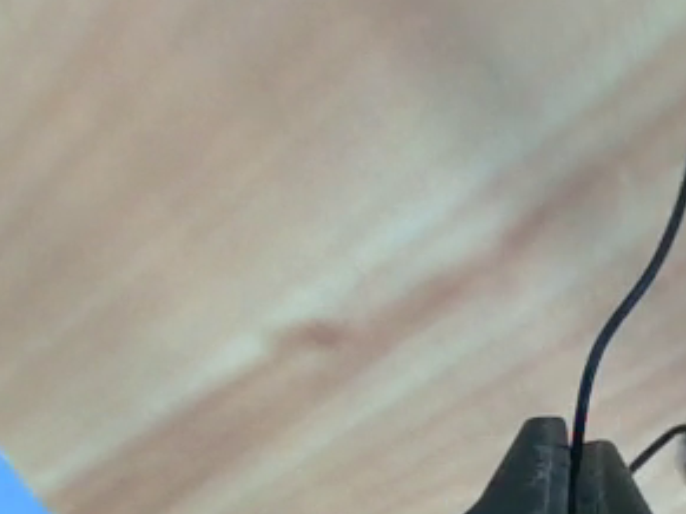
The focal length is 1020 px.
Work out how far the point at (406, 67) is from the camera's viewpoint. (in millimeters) 216 millimetres.
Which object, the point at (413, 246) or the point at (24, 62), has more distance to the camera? The point at (24, 62).
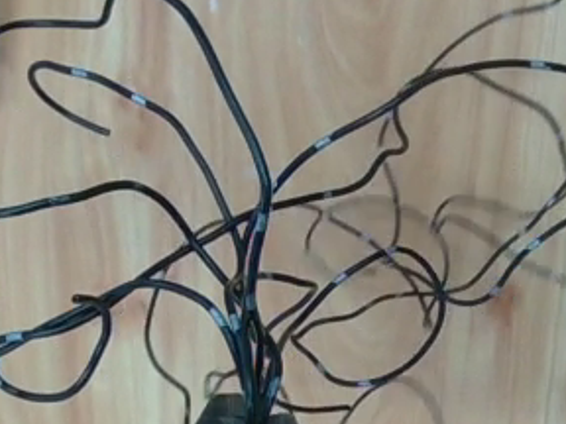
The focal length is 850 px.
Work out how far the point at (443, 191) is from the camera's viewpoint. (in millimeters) 323 millimetres.
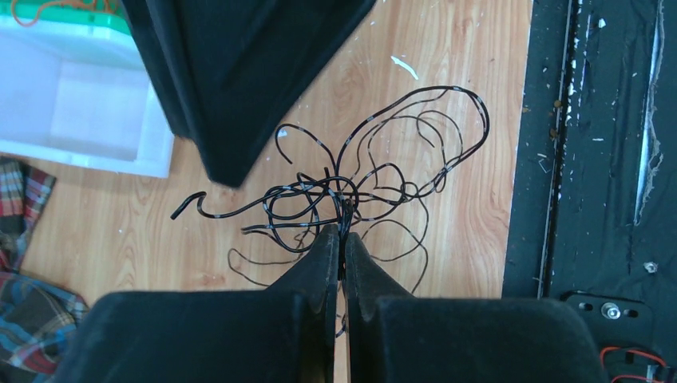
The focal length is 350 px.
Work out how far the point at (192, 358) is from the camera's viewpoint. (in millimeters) 31 millimetres.
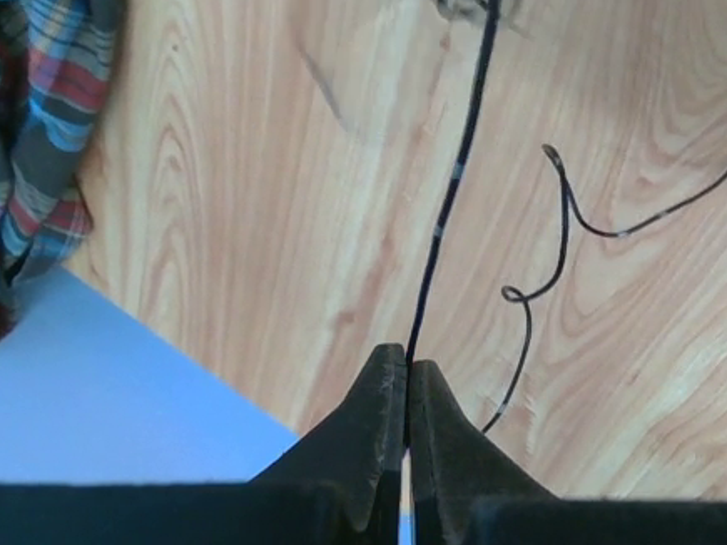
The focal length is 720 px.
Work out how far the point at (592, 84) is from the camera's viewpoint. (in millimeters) 224 millimetres.
